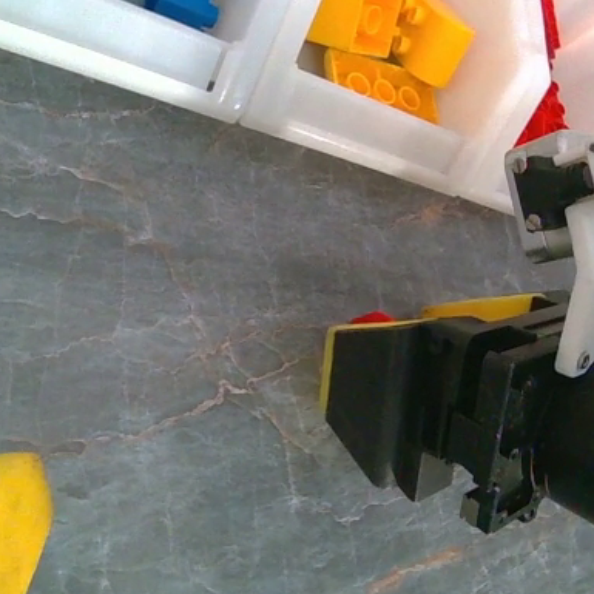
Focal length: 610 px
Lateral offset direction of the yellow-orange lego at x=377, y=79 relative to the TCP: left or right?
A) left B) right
B) right

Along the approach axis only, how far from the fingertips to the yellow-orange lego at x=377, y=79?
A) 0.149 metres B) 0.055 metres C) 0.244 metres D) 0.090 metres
C) 0.244 metres

